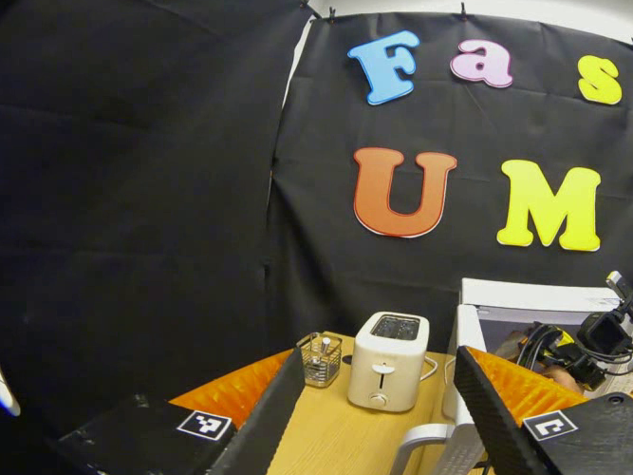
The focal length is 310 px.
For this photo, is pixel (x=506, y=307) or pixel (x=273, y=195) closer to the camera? pixel (x=506, y=307)
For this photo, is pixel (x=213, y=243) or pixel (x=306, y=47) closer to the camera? pixel (x=213, y=243)
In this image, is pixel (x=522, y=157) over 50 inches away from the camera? no
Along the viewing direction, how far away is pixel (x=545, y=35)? 25.0 inches
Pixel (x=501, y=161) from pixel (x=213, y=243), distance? 35.1 inches
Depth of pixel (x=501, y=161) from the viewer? 29.7 inches
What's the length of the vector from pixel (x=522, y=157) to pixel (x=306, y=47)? 36.1 inches
